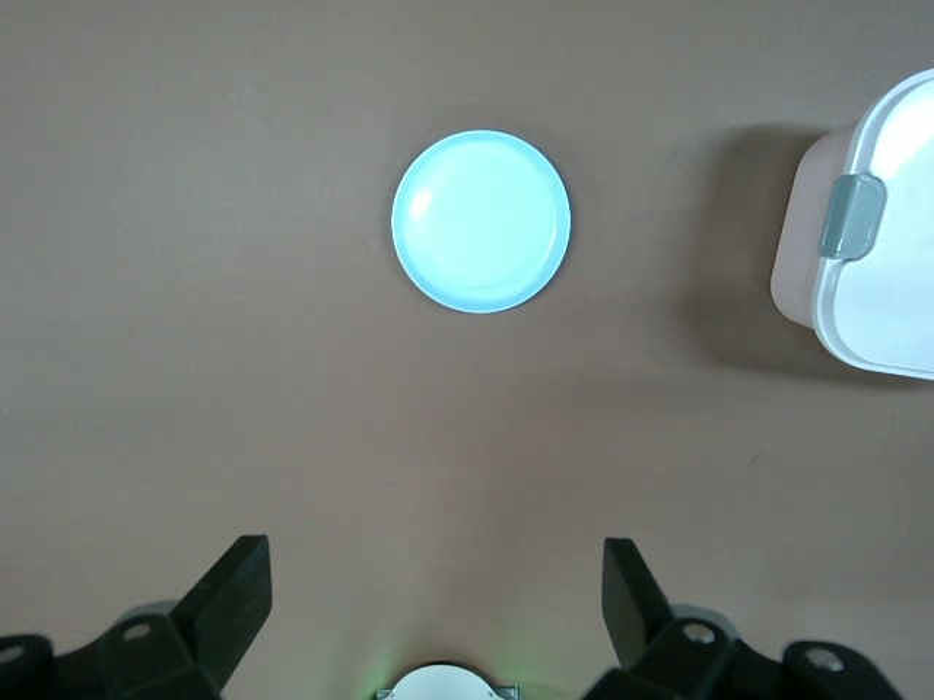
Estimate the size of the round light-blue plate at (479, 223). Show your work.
Actual span ≈ 18.6 cm
Edges: (481, 130), (481, 312)
Apparent span = 312 − 130 = 182 px
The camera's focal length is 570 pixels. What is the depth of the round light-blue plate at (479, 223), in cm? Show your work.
Distance from the camera = focal length × actual span ÷ apparent span = 570 × 18.6 ÷ 182 = 58.3 cm
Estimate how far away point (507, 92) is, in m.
0.575
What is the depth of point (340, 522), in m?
0.683
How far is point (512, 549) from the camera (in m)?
0.684
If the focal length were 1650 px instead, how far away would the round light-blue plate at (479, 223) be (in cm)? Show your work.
Distance from the camera = focal length × actual span ÷ apparent span = 1650 × 18.6 ÷ 182 = 168.6 cm
